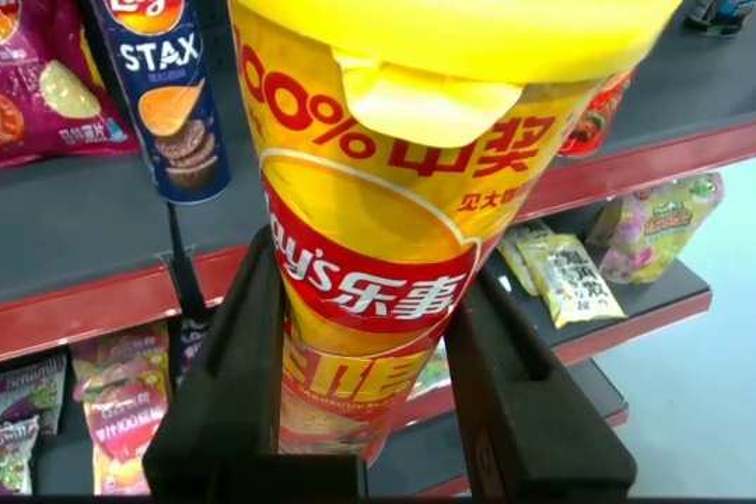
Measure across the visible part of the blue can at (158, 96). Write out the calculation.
Real size ≈ 5.9 cm
Endpoints: (129, 107), (209, 79)
Apparent size = √((209 − 129)² + (107 − 79)²) = 85 px
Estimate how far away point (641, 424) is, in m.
1.19
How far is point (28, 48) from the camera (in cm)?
37.7
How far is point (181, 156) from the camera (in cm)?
34.6
